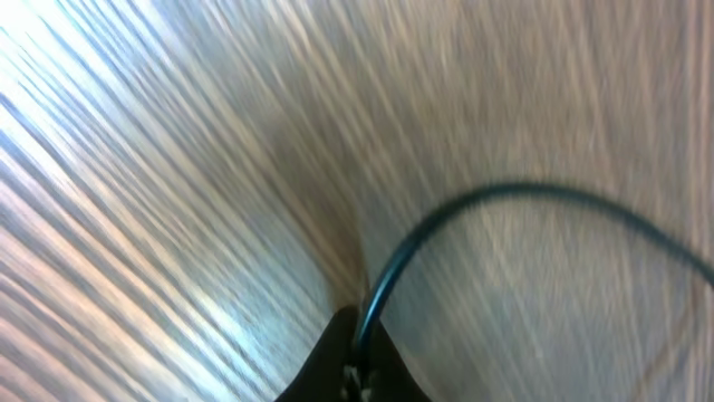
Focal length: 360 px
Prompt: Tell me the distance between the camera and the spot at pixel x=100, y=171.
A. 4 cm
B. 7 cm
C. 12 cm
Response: B.

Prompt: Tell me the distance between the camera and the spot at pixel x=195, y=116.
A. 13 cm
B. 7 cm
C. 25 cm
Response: B.

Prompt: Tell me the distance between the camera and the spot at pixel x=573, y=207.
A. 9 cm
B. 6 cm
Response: A.

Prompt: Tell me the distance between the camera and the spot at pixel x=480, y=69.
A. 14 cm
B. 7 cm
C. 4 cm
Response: B.

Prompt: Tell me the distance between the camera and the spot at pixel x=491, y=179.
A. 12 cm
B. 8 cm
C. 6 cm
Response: B.

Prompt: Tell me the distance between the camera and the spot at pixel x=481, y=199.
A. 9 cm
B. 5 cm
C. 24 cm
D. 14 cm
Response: A.

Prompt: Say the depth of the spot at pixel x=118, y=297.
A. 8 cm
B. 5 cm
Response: A.

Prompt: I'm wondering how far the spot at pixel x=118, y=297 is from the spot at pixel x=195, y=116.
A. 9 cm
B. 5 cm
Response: B.

